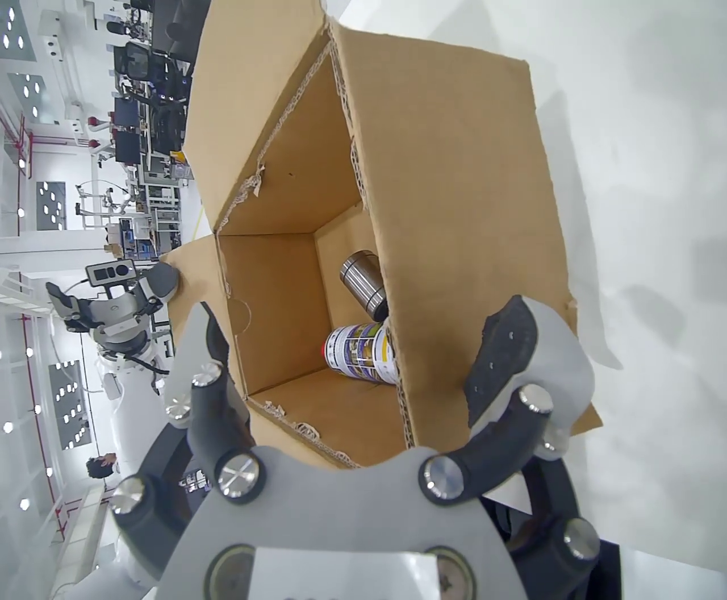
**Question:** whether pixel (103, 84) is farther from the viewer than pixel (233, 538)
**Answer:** Yep

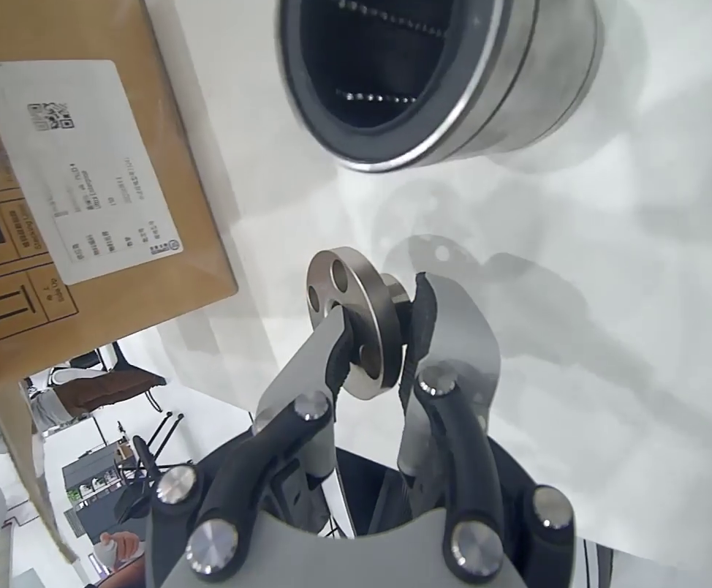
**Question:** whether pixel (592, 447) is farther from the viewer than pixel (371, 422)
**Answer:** Nope

